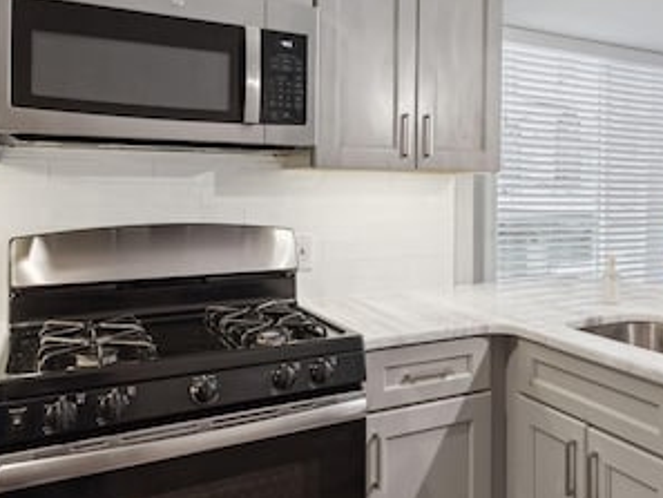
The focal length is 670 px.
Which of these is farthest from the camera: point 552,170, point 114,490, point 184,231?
point 552,170

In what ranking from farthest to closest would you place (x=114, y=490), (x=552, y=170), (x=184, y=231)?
(x=552, y=170)
(x=184, y=231)
(x=114, y=490)

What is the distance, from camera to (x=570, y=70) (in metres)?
3.32

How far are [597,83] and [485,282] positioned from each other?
1.42 metres

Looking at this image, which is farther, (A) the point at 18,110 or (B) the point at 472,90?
(B) the point at 472,90

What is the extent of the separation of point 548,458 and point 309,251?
1.08 m

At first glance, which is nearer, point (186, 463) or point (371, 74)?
point (186, 463)

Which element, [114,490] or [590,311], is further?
[590,311]

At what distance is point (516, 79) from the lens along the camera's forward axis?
3.17m

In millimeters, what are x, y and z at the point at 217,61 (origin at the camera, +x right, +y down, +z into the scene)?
(-300, -523, 1923)

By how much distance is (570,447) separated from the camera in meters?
1.74

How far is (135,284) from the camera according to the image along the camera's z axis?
2.16 metres

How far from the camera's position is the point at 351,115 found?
6.95 ft

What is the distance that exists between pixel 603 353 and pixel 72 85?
1.48 m

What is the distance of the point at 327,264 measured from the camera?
2.47 m

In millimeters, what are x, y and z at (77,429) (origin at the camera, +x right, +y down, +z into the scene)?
(-493, 360, 1525)

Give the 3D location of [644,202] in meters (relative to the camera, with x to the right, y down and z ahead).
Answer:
(1.80, -0.27, 3.58)

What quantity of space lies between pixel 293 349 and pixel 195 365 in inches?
8.8

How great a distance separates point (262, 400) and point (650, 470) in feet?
3.03

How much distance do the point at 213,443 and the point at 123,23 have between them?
1071 mm

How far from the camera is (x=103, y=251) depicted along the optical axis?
2129 mm

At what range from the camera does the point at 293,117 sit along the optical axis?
2006 mm

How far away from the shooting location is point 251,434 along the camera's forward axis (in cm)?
165
